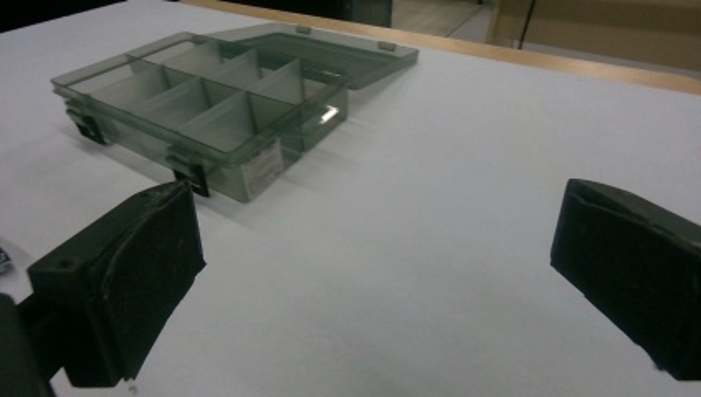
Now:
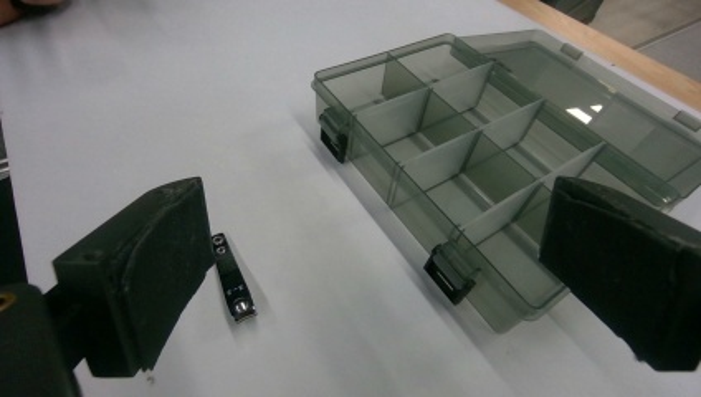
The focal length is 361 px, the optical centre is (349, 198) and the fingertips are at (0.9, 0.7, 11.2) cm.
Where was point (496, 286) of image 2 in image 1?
[210, 157]
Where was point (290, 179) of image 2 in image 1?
[53, 170]
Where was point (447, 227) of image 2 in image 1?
[168, 135]
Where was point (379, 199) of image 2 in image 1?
[143, 159]
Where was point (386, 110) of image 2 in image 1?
[123, 86]
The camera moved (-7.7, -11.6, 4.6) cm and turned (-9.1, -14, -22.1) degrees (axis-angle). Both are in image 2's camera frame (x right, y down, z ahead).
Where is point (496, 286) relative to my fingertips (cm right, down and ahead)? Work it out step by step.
Match in image 1: (210, 157)
Lens distortion: small
Corrected for the turn = (210, 157) rotated by (9.1, 14, 22.1) degrees = (335, 70)
Disparity in y = 70 - 286 = -216 px
Pixels from centre = 70 - 198 = -128 px
Depth = (focal length * move down - pixels from centre * move ahead) / disparity = (361 * (-11.6) - (-128) * 4.6) / (-216) = (-4187.6 - (-588.8)) / (-216) = -3598.8 / (-216) = 16.7 cm
Right of the camera = (x - centre x) * depth / focal length = (496 - 349) * 16.7 / 361 = 6.8 cm
Down from the camera = (y - centre y) * depth / focal length = (286 - 198) * 16.7 / 361 = 4.1 cm
From the fingertips = (right, down, depth) - fingertips = (6.8, 4.1, 16.7) - (0.9, 0.7, 11.2) = (5.9, 3.4, 5.5) cm
Between the fingers? no
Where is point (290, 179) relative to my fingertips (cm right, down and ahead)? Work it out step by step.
Match in image 1: (53, 170)
Lens distortion: small
Corrected for the turn = (53, 170) rotated by (9.1, 14, 22.1) degrees = (205, 36)
Disparity in y = 36 - 179 = -143 px
Pixels from centre = 36 - 198 = -162 px
Depth = (focal length * move down - pixels from centre * move ahead) / disparity = (361 * (-11.6) - (-162) * 4.6) / (-143) = (-4187.6 - (-745.2)) / (-143) = -3442.4 / (-143) = 24.1 cm
Right of the camera = (x - centre x) * depth / focal length = (290 - 349) * 24.1 / 361 = -3.9 cm
Down from the camera = (y - centre y) * depth / focal length = (179 - 198) * 24.1 / 361 = -1.3 cm
From the fingertips = (right, down, depth) - fingertips = (-3.9, -1.3, 24.1) - (0.9, 0.7, 11.2) = (-4.8, -2.0, 12.9) cm
Between the fingers? no
